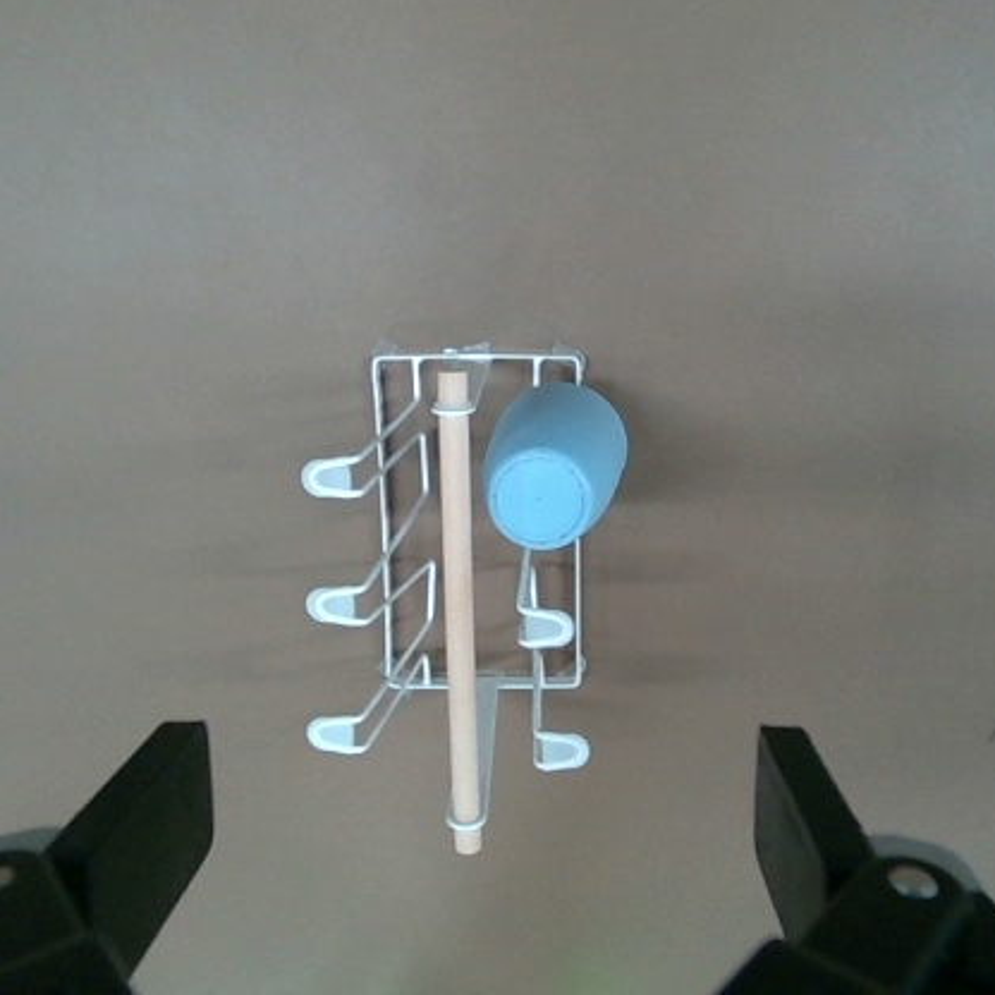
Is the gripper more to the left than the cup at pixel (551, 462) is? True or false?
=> true
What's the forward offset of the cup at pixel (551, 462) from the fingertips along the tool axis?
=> 287 millimeters
